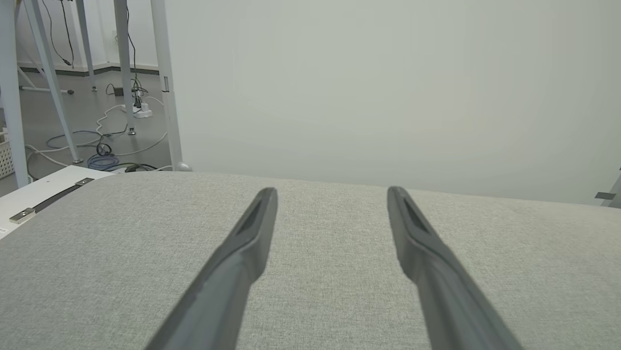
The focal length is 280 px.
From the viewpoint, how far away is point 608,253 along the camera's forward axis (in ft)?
1.138

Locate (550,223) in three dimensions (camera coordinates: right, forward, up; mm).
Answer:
(370, 407, -75)

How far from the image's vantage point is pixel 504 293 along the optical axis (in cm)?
27.1

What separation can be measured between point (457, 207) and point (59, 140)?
1.723 metres

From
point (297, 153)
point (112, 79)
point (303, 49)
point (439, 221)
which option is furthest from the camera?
point (112, 79)

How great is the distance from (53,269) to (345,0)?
0.596m

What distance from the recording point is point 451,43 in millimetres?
557

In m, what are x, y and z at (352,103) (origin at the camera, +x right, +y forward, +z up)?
(0.095, 0.627, 0.163)

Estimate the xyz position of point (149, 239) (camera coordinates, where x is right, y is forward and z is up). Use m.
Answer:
(-0.175, 0.306, -0.070)

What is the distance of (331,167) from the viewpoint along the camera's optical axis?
0.707 meters

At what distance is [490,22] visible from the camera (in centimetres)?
53.6

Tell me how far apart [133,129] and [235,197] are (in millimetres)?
1455

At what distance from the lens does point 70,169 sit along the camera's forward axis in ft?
2.608

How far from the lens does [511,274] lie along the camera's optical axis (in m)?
0.296

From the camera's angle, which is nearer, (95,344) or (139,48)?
(95,344)

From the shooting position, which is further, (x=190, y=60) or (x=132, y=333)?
(x=190, y=60)

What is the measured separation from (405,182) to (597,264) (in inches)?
16.47

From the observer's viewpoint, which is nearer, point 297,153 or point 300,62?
point 300,62

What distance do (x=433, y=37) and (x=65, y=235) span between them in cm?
67.5

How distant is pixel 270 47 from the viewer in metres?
0.581

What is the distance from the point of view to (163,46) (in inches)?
23.34

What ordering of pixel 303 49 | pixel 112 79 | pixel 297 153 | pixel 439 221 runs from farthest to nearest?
pixel 112 79 → pixel 297 153 → pixel 303 49 → pixel 439 221

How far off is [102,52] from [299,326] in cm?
336.4
